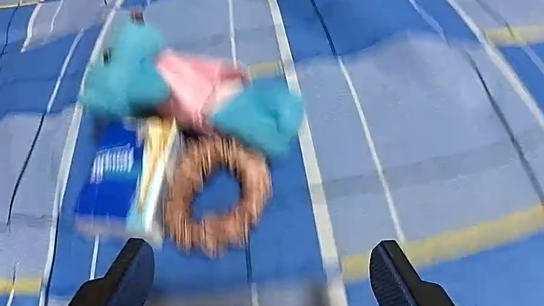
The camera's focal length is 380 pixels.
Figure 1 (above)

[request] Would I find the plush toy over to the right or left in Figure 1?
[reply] Left
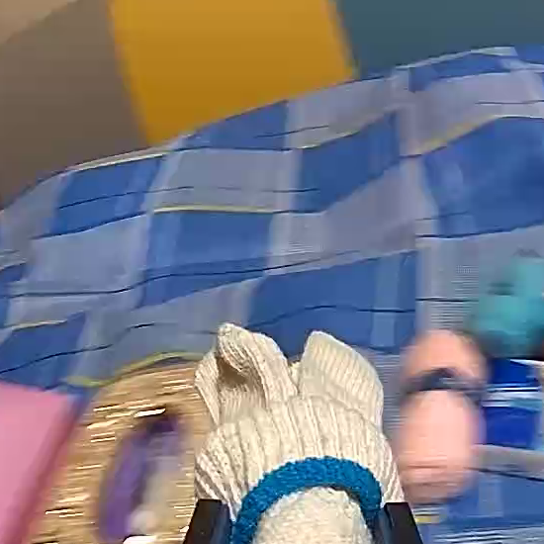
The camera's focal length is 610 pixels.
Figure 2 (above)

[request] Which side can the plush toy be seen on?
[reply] Right
